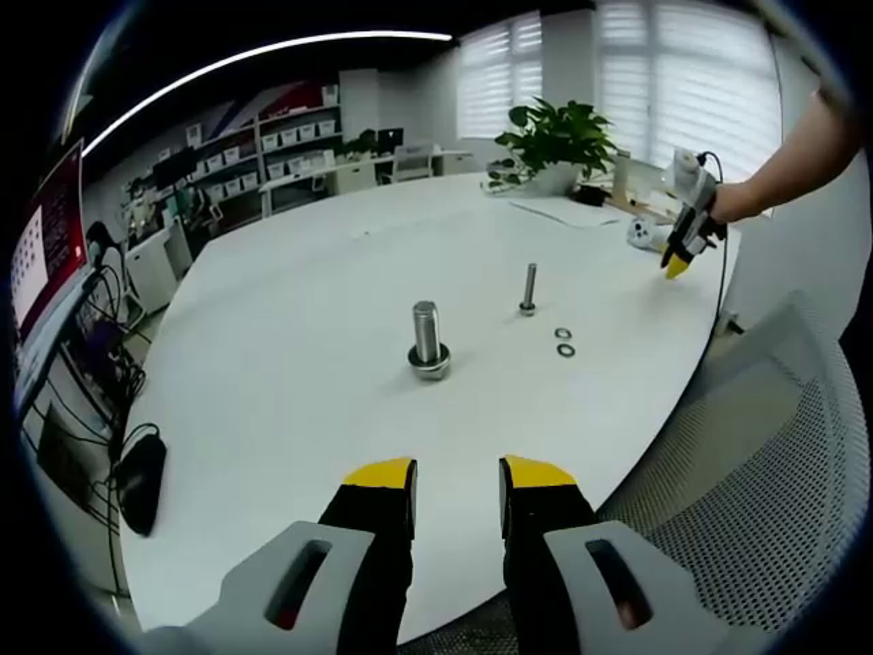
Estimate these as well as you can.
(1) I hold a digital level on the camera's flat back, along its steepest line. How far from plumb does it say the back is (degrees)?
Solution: 38 degrees
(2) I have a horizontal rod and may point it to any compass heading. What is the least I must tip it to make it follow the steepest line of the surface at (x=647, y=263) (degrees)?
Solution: 0 degrees
